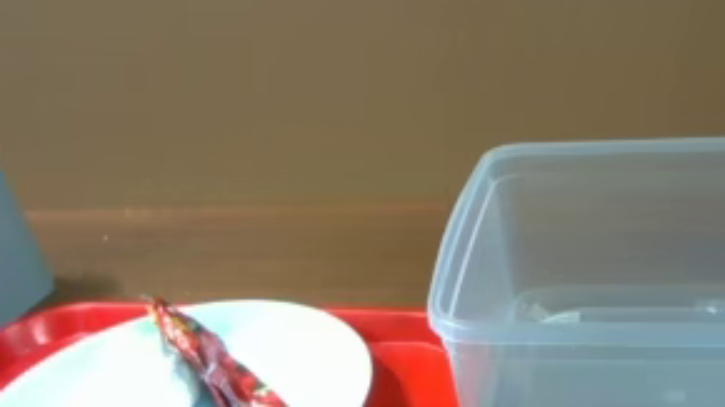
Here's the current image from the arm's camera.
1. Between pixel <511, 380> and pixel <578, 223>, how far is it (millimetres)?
166 millimetres
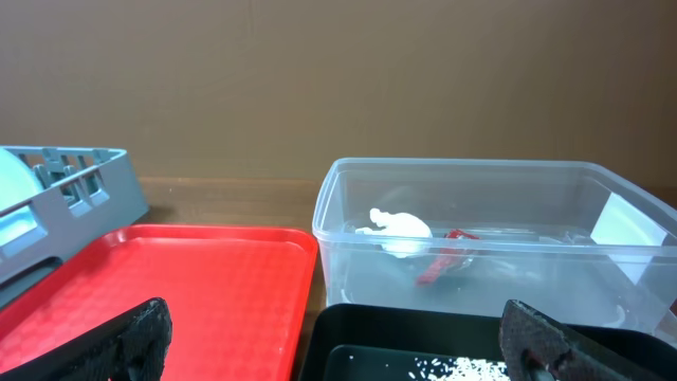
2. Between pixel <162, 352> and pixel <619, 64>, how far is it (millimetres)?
659 millimetres
